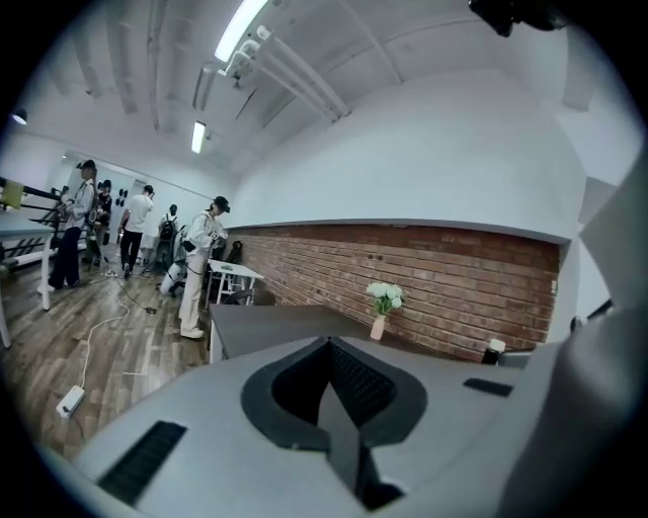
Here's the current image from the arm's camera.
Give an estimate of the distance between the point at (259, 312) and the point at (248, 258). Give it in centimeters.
Somewhere around 192.0 centimeters.

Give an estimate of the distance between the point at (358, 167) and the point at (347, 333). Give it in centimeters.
Somewhere around 114.0 centimeters.

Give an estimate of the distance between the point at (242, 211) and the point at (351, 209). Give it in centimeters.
Somewhere around 263.0 centimeters.

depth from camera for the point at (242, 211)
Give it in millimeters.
Looks like 2778 millimeters.

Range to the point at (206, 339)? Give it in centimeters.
That's 125.0 centimeters.

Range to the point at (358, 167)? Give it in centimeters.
The camera is 105.7 centimeters from the point at (358, 167).

